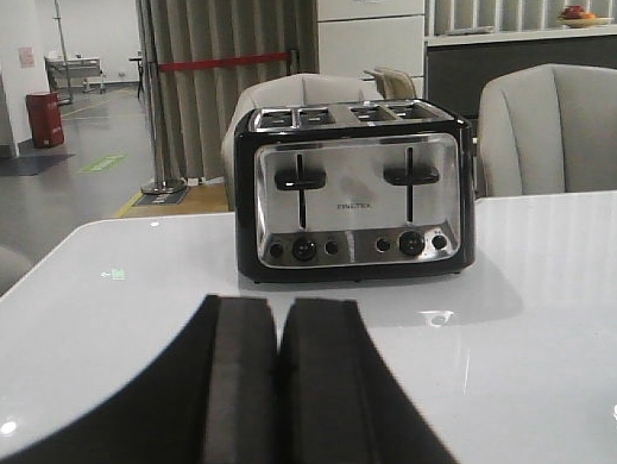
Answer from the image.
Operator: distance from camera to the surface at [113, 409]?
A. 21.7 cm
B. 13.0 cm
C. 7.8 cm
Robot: C.
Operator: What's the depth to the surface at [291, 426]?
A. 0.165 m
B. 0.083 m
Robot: B.
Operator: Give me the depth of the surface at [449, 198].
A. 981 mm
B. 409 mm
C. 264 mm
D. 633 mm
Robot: D.
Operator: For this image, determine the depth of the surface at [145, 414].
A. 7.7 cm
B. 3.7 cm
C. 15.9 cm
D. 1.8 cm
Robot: A.
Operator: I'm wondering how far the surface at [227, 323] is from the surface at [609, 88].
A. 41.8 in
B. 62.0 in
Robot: B.
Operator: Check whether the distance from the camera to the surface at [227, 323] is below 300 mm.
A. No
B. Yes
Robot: B.
